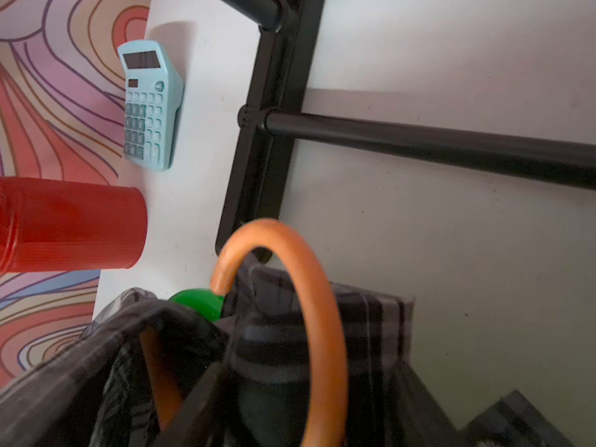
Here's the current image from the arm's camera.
* **planar fingertip move to the calculator @ (155, 85):** left 0.197 m, up 0.004 m
* **the calculator @ (155, 85) ahead of fingertips along the gripper's pointing direction:** 0.362 m
* **jaw tips to the red plastic cup @ (47, 226) forward along the gripper's pointing direction:** 0.250 m
* **left or right from the gripper to the red plastic cup @ (47, 226):** left
